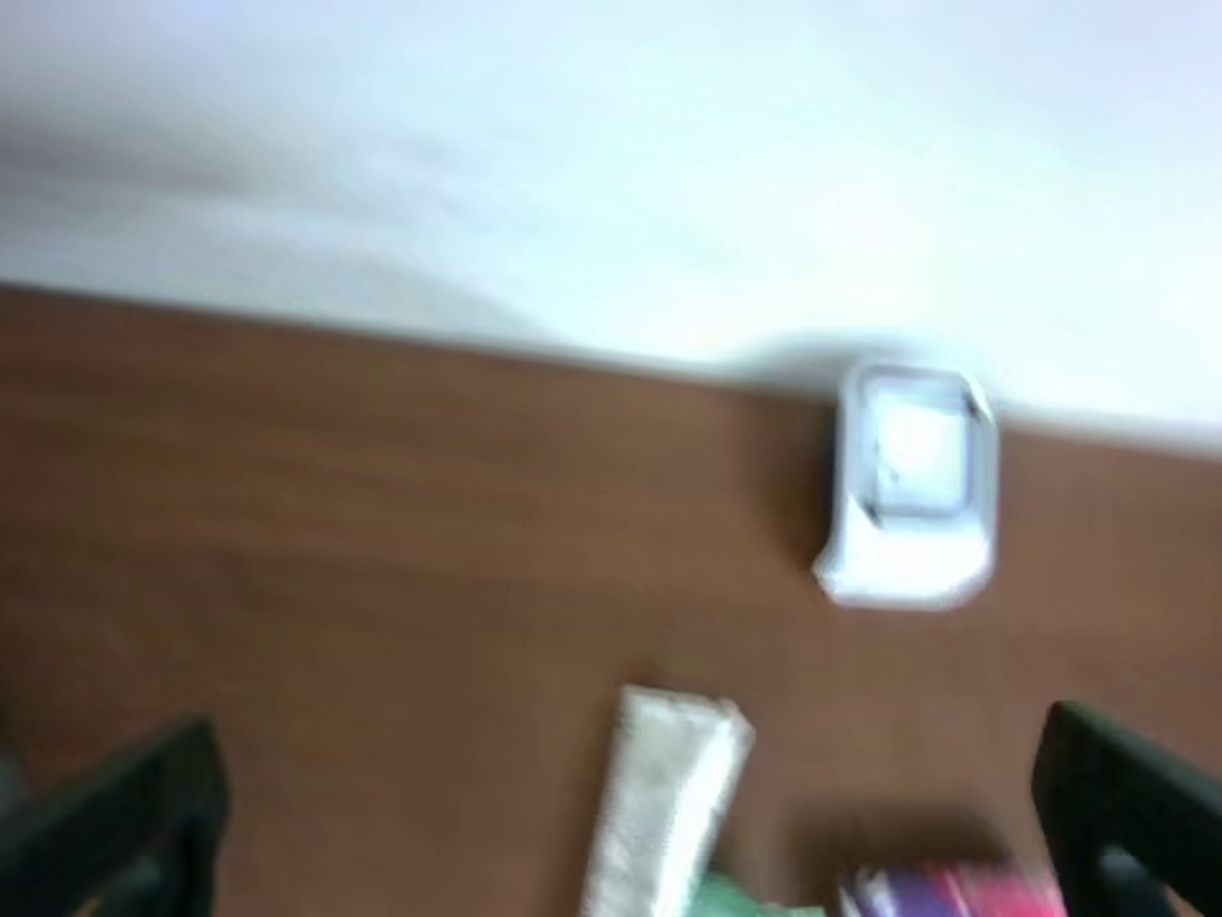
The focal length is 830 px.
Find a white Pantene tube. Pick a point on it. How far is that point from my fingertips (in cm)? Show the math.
Where the fingertips would meet: pixel (629, 753), depth ≈ 9.5 cm
White Pantene tube: pixel (681, 747), depth ≈ 42.8 cm
Ahead = object depth - fingertip depth = 42.8 - 9.5 = 33.3 cm
Right of the fingertips ≈ 2.3 cm
Down from the fingertips ≈ 11.5 cm
Distance = √(ahead² + right² + down²) = √(33.3² + 2.3² + 11.5²) = 35.3 cm
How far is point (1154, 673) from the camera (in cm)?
53.1
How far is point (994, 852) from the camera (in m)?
0.47
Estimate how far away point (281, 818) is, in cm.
42.5
